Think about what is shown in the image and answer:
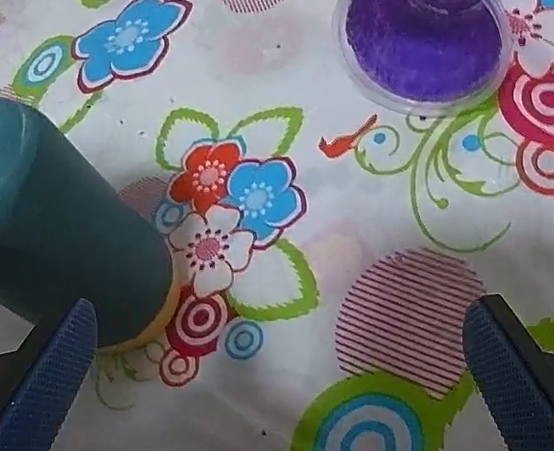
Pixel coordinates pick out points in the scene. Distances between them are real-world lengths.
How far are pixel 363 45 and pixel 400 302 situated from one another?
0.12m

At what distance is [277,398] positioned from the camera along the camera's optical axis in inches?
7.34

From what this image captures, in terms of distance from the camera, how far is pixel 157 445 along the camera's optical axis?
18.7 centimetres

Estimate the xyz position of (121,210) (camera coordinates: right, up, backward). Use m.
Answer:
(-0.054, 0.005, -0.177)

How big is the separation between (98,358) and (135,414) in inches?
1.21

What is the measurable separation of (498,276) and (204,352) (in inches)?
4.62

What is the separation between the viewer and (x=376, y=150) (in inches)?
9.04

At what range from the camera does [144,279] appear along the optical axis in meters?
0.19

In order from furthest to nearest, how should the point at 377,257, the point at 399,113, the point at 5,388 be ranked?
1. the point at 399,113
2. the point at 377,257
3. the point at 5,388

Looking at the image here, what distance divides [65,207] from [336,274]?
10.7cm

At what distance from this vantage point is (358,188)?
0.728ft

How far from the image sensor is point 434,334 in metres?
0.18

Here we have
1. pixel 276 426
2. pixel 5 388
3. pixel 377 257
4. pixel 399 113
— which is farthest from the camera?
pixel 399 113

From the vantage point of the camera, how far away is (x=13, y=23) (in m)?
0.38

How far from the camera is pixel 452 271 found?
194 millimetres

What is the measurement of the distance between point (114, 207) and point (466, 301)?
13.1 cm

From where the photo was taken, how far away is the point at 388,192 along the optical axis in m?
0.22

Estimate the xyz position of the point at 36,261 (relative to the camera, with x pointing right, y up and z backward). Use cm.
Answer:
(-7.2, -1.2, -14.6)

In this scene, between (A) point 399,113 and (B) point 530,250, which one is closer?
(B) point 530,250

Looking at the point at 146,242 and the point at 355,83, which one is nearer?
the point at 146,242

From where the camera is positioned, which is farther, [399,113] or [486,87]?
[399,113]

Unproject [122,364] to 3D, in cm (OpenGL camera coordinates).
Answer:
(-6.4, -5.9, -20.7)

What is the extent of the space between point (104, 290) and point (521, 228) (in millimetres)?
159
